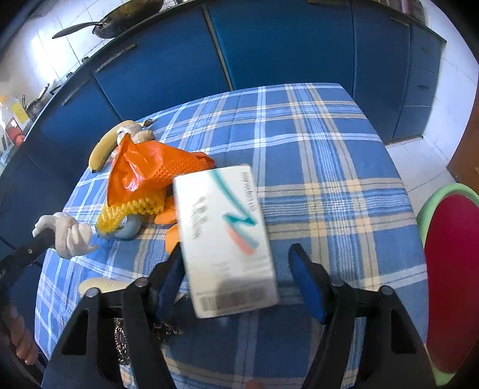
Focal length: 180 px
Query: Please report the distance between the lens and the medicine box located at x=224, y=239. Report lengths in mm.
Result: approx. 102 millimeters
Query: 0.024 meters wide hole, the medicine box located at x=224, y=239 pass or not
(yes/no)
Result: no
